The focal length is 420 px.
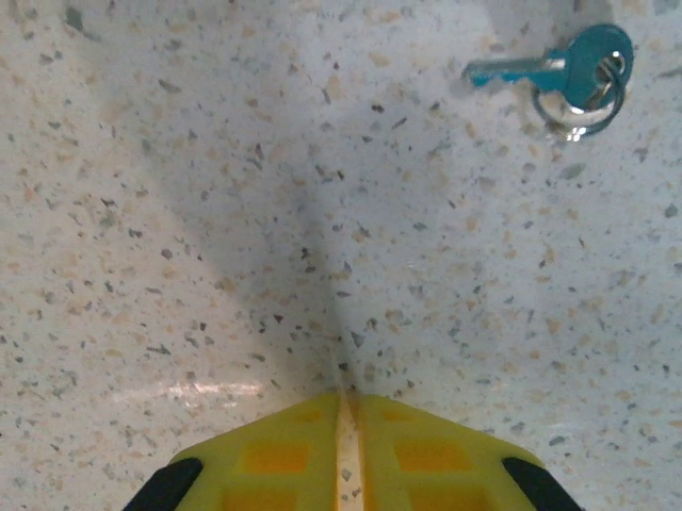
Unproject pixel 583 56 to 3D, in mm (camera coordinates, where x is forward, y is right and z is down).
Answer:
(73, 43, -36)

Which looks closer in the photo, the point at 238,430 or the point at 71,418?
the point at 238,430

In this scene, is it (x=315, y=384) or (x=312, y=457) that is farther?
(x=315, y=384)

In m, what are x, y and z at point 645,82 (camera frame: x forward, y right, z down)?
(0.075, 0.055, -0.032)

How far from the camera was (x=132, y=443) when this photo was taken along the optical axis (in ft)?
0.328

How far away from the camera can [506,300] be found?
0.282 feet

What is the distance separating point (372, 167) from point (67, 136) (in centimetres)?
6.2

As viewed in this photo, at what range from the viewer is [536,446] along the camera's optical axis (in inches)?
3.67

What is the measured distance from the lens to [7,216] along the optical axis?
0.089 metres

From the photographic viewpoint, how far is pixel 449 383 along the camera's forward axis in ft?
0.298

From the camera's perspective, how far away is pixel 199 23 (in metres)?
0.077

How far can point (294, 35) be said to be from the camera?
0.252 feet

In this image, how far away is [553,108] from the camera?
0.077 meters

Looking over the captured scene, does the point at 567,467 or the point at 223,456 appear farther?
the point at 567,467

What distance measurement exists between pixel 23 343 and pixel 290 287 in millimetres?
65

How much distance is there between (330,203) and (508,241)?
0.119 feet

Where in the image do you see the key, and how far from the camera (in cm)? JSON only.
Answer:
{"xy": [554, 68], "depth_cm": 7.4}

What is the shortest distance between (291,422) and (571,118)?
0.077 m
